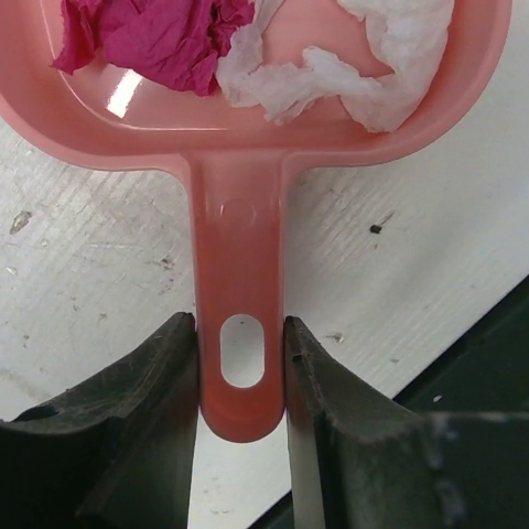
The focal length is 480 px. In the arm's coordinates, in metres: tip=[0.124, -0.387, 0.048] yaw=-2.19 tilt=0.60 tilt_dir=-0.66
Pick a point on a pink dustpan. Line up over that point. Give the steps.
Pink dustpan: at (233, 187)
Going straight down, the gripper lands at: (239, 324)
Error right in the image ≈ -0.001 m
Error up in the image ≈ 0.045 m
Image right, in the arm's axes = (cos(yaw), sin(yaw)) = (cos(-2.19), sin(-2.19)) = (-0.580, -0.814)
Image up, in the arm's axes = (-sin(yaw), cos(yaw)) = (0.814, -0.580)
Move = error right × image right + error up × image up = -0.001 × (-0.580, -0.814) + 0.045 × (0.814, -0.580) = (0.037, -0.025) m
New position = tip + move = (0.124, -0.387) + (0.037, -0.025) = (0.161, -0.412) m
Length of the move = √(0.037² + (-0.025)²) = 0.045 m
Lined up before the move (within 0.02 m)? 0.045 ≥ 0.02, so no
